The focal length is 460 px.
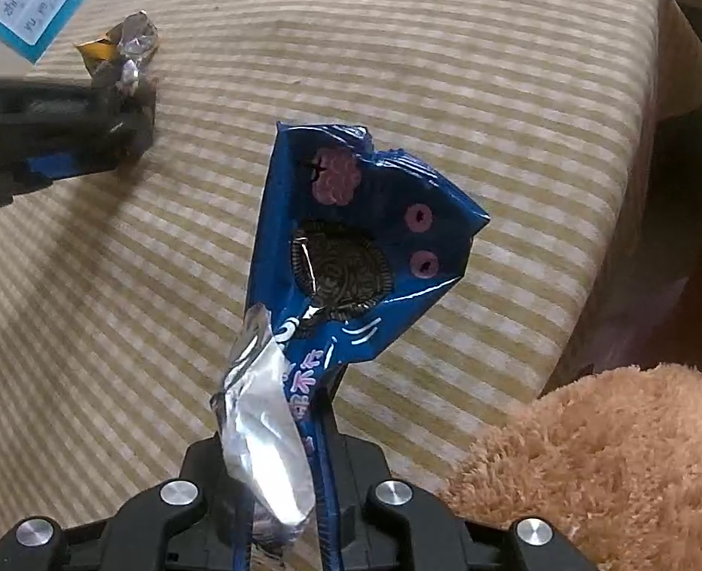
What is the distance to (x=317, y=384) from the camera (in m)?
0.101

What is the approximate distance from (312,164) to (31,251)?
23.3 centimetres

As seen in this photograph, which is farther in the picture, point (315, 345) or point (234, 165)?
point (234, 165)

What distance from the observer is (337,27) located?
0.701 feet

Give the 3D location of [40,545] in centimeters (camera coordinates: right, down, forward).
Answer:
(-4.9, 4.3, 5.4)

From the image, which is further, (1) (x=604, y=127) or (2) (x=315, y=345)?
(1) (x=604, y=127)

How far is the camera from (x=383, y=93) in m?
0.188

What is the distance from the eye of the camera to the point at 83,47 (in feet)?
0.802

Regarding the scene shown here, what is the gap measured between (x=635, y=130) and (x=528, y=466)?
0.425 feet

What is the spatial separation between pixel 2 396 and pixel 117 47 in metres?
0.239

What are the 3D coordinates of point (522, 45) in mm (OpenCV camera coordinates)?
(78, -102, 173)

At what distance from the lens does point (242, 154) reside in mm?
203

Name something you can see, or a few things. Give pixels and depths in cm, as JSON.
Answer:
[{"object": "blue cookie packet", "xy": [352, 251], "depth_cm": 12.0}]

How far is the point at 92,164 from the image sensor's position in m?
0.218

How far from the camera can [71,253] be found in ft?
0.744

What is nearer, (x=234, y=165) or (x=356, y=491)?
(x=356, y=491)

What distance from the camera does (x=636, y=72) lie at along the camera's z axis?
15.0cm

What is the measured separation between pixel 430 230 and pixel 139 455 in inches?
5.61
